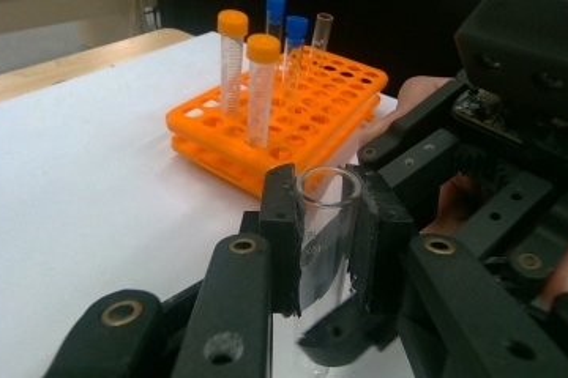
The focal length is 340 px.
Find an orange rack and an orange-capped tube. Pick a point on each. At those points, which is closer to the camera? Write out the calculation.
Orange rack: pixel (314, 122), depth ≈ 30.0 cm
Orange-capped tube: pixel (264, 52), depth ≈ 20.8 cm
Compare the depths: 20.8 < 30.0
Closer to the camera: orange-capped tube
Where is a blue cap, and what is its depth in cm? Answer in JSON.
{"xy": [275, 14], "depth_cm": 29.7}
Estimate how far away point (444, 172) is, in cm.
13.0
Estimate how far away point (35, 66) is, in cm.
44.4
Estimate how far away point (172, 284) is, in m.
0.223
